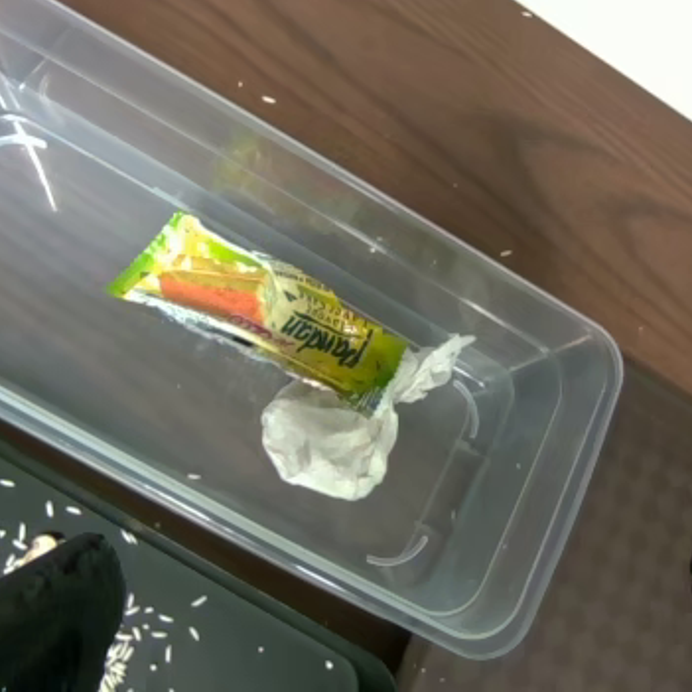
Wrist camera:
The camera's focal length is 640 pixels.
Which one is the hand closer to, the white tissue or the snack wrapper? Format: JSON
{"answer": "white tissue"}

